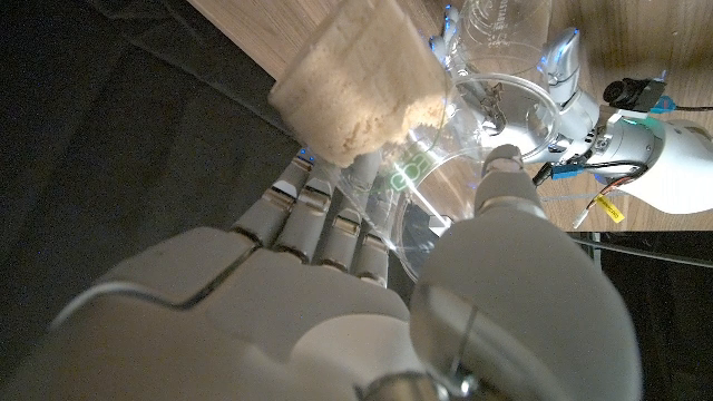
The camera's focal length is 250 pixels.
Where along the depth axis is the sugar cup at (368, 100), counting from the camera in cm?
9 cm.

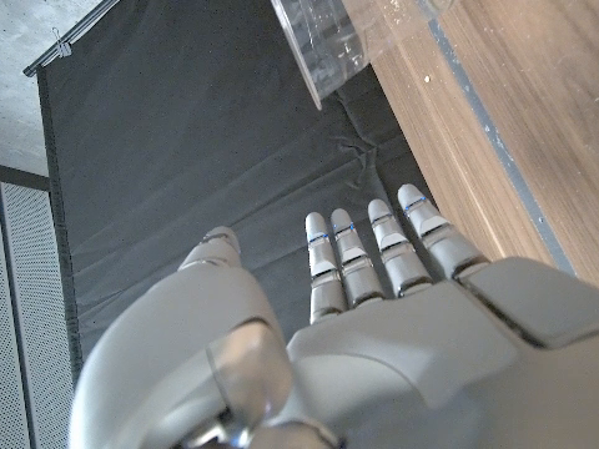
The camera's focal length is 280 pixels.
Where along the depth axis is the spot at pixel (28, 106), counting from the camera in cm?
121 cm.

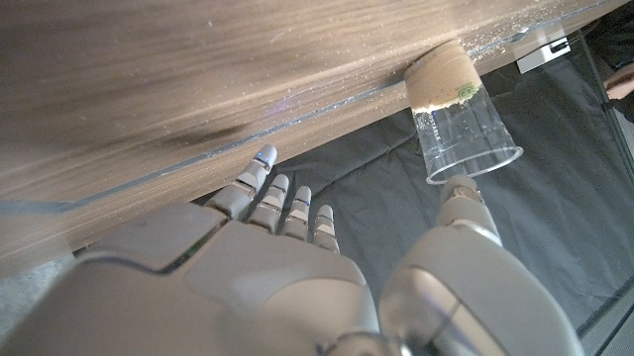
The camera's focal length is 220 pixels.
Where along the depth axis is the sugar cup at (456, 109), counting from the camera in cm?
22 cm.

